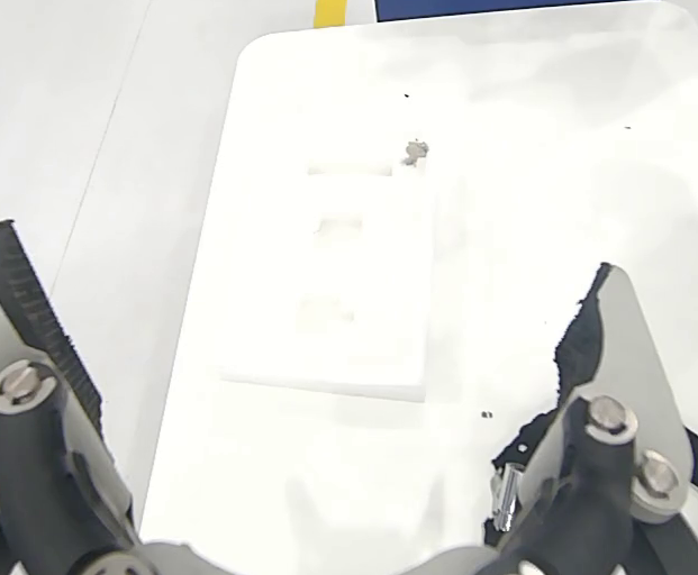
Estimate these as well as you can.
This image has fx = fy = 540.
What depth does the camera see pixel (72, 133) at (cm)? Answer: 156cm
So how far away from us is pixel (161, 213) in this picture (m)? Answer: 1.39m
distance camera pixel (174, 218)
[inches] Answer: 54in
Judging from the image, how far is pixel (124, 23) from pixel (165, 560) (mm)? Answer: 2080mm
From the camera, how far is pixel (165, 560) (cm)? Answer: 6cm
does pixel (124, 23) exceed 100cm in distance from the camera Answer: yes
